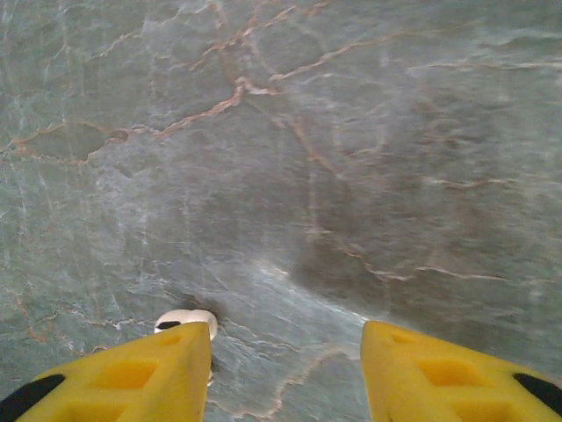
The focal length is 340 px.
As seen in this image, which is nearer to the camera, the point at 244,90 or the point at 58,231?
the point at 244,90

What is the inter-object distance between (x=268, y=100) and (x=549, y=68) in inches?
2.94

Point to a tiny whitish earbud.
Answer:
(186, 318)

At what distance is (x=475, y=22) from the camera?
86 millimetres

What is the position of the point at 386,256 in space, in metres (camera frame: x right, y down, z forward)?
(0.031, 0.015, 0.105)

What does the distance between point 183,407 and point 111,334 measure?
11.0 cm

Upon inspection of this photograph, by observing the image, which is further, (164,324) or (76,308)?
(76,308)

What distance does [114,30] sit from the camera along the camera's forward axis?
13.0 centimetres

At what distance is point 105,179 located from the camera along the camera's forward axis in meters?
0.145

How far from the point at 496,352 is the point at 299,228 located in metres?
0.068

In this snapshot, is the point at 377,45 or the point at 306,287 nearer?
the point at 377,45

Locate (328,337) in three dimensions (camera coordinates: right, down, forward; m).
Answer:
(0.015, 0.044, 0.117)

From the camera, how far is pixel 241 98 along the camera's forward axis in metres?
0.114

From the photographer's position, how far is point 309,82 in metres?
0.105

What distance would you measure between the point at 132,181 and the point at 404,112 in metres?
0.106

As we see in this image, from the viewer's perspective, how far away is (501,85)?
0.086 metres

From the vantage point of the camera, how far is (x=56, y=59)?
0.472 feet

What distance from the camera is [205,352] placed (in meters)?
0.088
